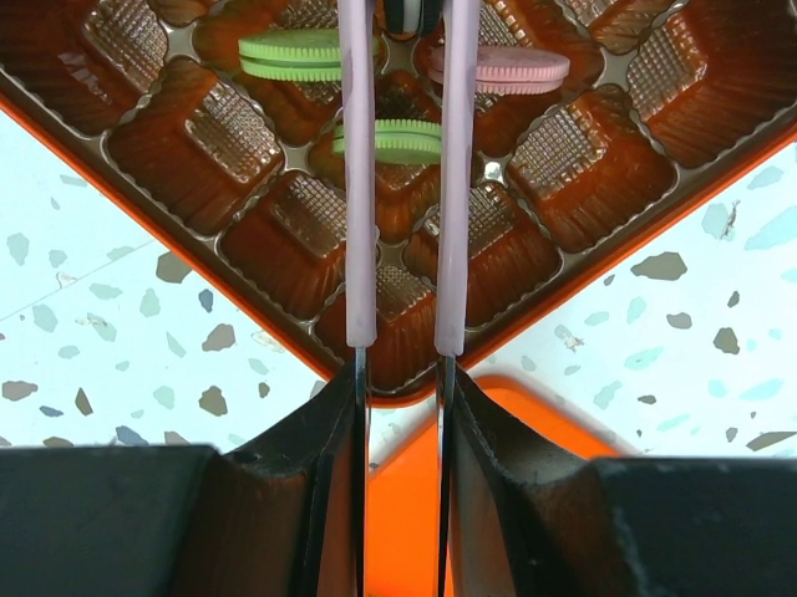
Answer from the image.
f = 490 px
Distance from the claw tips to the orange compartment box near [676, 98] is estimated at 142 mm.
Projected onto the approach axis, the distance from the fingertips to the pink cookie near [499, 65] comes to 60 mm.
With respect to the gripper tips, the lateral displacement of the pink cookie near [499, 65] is 28 mm right.
